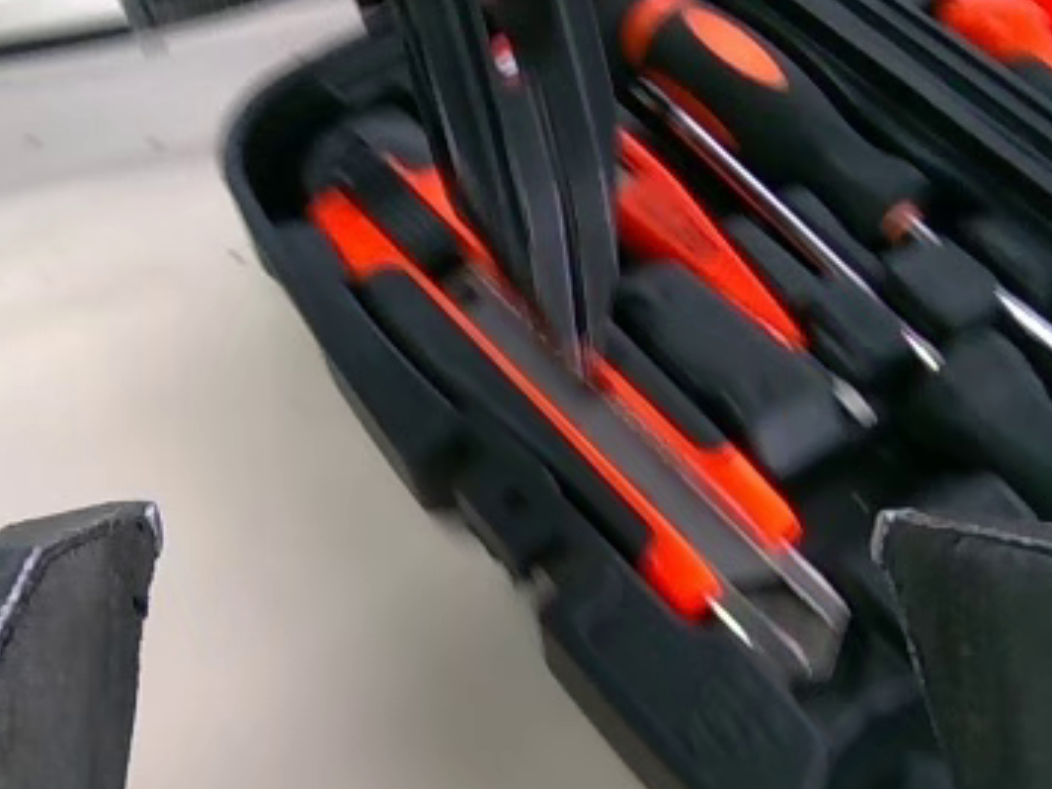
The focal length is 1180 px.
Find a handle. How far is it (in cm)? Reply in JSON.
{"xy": [748, 96], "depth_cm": 25.7}
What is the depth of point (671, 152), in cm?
25.9
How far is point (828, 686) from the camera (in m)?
0.194
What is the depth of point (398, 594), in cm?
22.3
